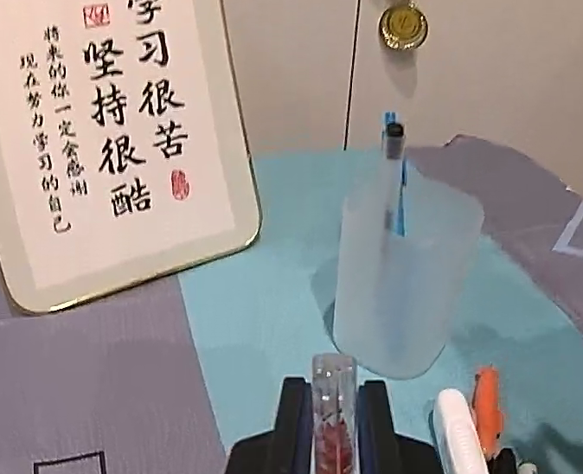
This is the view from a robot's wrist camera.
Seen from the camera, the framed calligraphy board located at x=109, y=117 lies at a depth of 0.335 m.
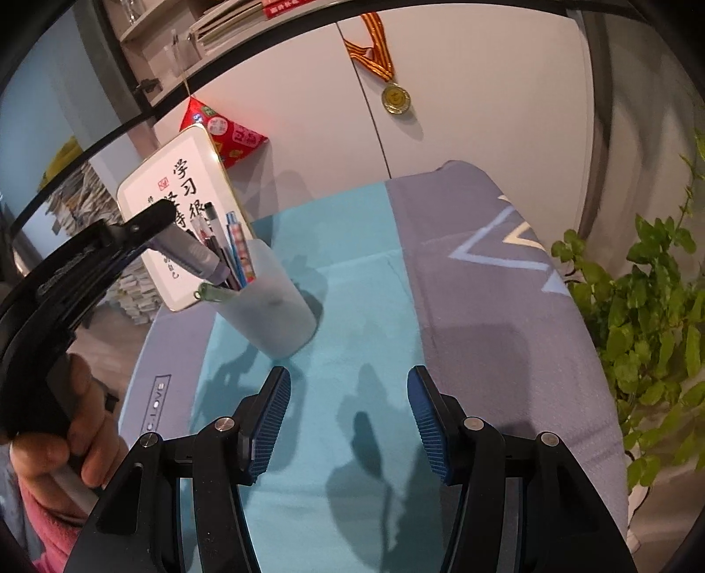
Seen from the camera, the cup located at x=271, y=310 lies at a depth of 0.217 m.
